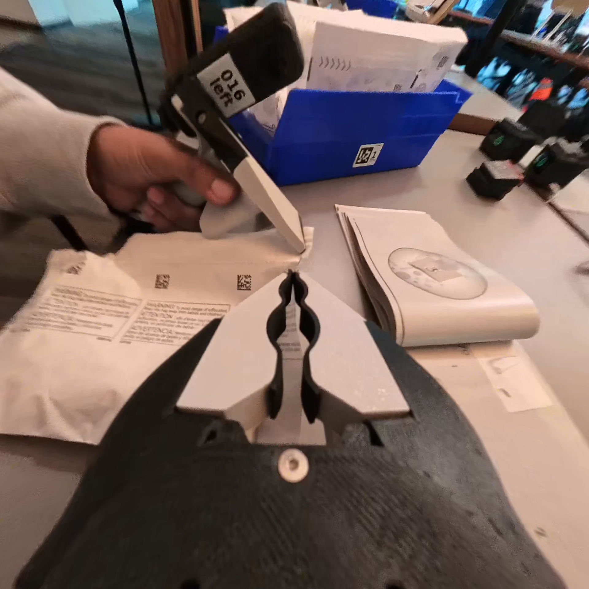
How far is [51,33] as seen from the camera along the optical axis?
2.612 m

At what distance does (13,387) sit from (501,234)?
0.488 metres

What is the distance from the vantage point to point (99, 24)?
3061 mm

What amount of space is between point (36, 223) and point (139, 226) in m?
1.404

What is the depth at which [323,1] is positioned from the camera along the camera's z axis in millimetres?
1134

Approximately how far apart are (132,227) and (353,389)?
23.9 cm

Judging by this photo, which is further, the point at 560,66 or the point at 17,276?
the point at 560,66

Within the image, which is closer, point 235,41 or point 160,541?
point 160,541

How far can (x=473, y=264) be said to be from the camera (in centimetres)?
25.1

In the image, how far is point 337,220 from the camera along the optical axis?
292mm

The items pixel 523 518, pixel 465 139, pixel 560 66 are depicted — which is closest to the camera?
pixel 523 518

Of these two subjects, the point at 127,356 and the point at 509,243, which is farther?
the point at 509,243

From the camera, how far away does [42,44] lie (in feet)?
7.796

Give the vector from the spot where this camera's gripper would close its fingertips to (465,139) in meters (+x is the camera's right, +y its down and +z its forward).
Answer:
(0.364, -0.315, 0.374)

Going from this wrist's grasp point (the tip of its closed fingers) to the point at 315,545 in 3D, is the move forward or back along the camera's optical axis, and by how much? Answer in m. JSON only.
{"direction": "back", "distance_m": 0.112}

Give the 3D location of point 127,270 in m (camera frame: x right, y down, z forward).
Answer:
(-0.124, -0.018, 0.183)

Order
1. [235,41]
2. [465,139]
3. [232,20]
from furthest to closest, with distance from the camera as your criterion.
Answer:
[465,139] > [232,20] > [235,41]

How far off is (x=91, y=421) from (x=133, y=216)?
0.158m

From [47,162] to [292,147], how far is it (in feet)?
0.700

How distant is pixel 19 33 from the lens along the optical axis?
8.014ft

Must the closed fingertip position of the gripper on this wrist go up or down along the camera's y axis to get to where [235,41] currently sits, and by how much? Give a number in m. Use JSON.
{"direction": "up", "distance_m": 0.168}

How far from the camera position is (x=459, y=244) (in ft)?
0.981

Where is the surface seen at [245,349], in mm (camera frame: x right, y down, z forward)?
(-16, 18, 82)

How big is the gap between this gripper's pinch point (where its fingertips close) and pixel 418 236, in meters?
0.206

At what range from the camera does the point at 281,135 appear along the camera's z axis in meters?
0.259

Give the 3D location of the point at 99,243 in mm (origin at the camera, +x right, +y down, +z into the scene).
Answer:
(-806, -213, 1024)

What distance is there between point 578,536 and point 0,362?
347mm
